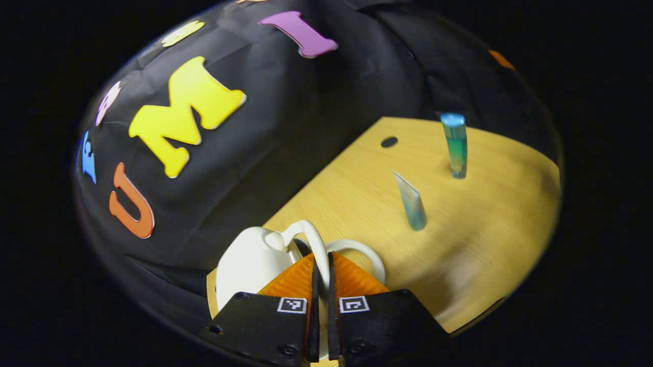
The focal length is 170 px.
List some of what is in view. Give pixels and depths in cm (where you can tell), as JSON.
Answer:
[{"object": "tube", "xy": [410, 201]}, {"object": "white suitcase", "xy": [247, 264], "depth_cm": 12.5}]

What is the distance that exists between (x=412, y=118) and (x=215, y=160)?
70.5 cm

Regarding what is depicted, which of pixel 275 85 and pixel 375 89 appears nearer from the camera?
pixel 275 85

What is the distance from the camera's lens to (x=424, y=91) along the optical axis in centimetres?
43.6

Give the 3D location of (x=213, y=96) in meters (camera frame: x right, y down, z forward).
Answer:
(-0.278, -0.257, 0.274)

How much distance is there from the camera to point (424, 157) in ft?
1.042

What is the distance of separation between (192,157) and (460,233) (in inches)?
23.60

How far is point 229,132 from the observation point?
1.119 ft

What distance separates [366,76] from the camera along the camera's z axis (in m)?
0.433

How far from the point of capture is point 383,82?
17.43 inches

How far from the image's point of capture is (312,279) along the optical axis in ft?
0.305

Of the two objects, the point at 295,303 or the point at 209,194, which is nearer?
the point at 295,303

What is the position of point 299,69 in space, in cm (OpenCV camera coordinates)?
(-7.1, -37.5, 34.1)

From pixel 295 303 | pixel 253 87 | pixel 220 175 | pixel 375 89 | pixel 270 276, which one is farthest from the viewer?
pixel 375 89

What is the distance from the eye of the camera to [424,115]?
51.3 cm

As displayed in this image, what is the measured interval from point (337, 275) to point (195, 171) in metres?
0.450

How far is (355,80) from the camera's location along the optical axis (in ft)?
1.452

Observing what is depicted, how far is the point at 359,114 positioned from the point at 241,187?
0.459 meters
